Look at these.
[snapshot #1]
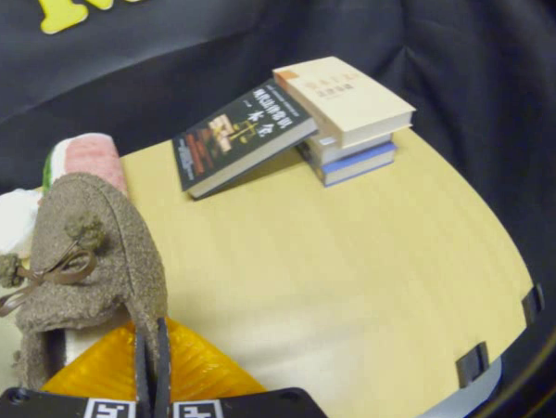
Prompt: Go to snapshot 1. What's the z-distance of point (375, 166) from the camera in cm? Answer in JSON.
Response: {"answer_cm": 55.5}

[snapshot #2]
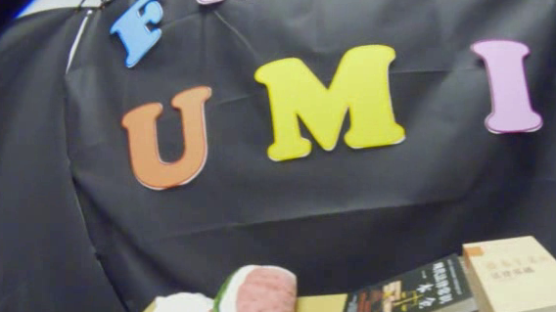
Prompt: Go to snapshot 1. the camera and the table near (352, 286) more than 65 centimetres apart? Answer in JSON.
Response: {"answer": false}

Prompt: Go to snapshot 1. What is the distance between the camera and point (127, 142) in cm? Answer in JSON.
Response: {"answer_cm": 70.8}

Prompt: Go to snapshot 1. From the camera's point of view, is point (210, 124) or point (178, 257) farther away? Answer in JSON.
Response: {"answer": "point (210, 124)"}

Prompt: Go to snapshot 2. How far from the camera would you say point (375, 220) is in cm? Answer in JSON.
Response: {"answer_cm": 76.0}

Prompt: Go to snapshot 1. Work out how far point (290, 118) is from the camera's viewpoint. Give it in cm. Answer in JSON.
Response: {"answer_cm": 50.1}

